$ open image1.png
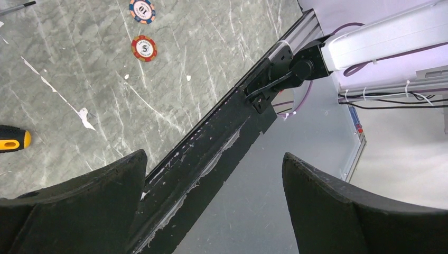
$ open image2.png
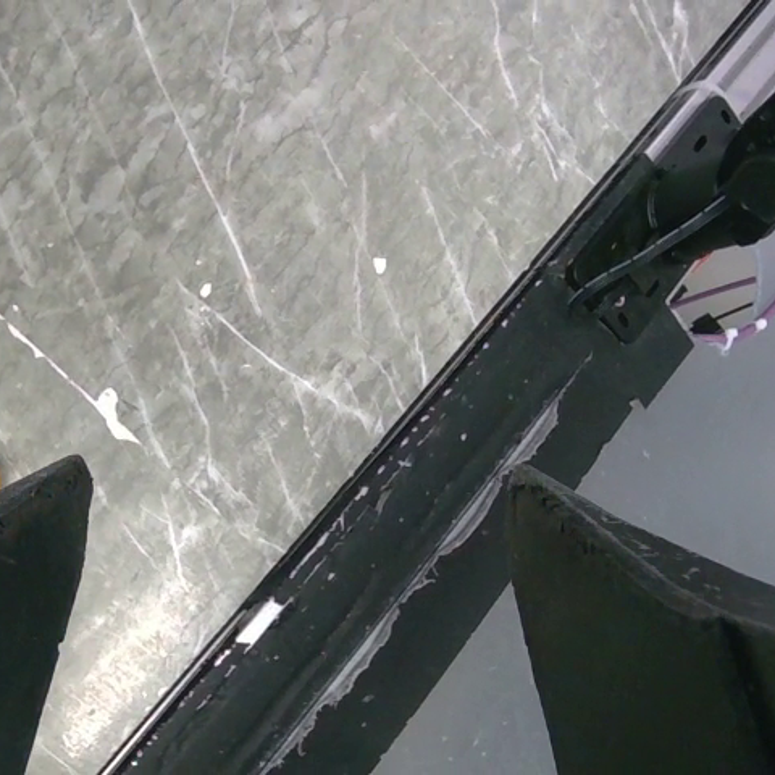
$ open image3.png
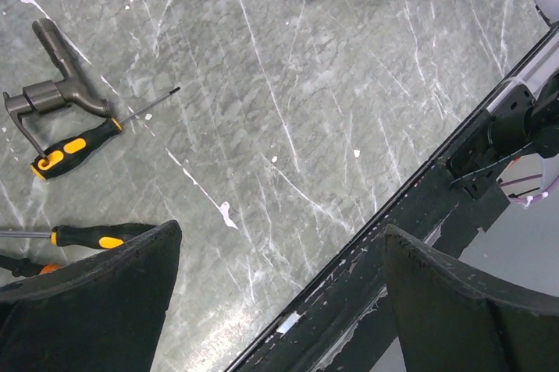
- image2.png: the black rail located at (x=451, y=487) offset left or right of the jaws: right by 8.2 centimetres
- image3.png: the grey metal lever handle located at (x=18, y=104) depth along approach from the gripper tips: 16.2 centimetres
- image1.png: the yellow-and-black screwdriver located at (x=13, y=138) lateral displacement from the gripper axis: left by 21.7 centimetres
